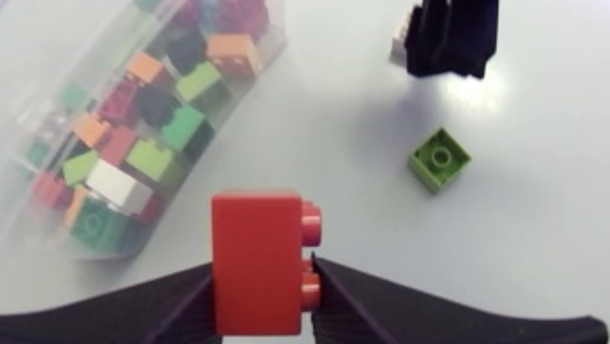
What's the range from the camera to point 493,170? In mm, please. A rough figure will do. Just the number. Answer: 277
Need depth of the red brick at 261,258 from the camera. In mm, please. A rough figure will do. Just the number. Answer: 92
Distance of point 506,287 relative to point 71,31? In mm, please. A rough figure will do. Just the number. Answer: 391
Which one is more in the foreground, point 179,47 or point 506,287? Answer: point 179,47
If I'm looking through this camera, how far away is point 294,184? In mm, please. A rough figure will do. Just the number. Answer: 290
